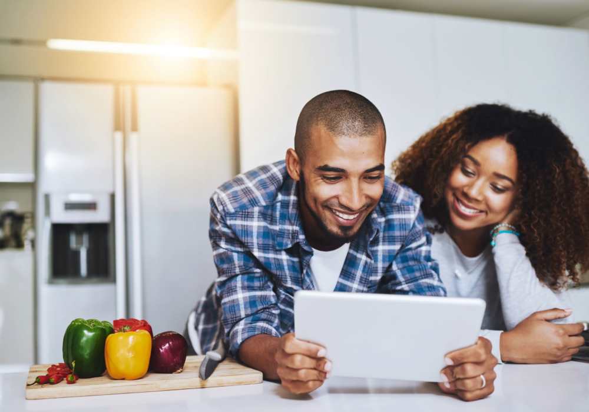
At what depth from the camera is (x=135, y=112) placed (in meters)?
2.02

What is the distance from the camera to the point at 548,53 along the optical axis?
1685mm

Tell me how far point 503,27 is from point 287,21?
2.58 feet

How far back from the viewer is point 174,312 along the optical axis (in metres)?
2.01

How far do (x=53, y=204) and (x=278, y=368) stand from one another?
1.49 meters

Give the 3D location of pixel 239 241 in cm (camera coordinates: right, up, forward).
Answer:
(-9, -6, 97)

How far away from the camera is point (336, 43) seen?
80.7 inches

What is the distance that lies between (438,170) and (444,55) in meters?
1.05

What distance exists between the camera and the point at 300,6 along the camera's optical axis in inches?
80.0

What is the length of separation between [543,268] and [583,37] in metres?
0.64

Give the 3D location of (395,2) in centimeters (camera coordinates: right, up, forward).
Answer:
(37, 74, 212)

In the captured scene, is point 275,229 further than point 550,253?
No

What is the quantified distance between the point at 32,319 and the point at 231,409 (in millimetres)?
1804

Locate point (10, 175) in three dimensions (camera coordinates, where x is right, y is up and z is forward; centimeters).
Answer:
(-108, 12, 221)

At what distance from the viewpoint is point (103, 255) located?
6.71ft

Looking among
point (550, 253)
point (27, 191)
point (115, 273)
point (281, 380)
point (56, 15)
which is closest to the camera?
point (281, 380)

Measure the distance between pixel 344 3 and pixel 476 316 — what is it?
1.75 m

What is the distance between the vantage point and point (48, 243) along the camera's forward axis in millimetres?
1947

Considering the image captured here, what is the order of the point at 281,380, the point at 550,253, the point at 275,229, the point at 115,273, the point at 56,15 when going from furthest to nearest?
1. the point at 115,273
2. the point at 56,15
3. the point at 550,253
4. the point at 275,229
5. the point at 281,380

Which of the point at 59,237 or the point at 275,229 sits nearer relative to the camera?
the point at 275,229

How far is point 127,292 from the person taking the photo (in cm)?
201

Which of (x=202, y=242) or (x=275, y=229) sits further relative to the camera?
(x=202, y=242)

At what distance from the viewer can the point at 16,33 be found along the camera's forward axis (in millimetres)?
2205
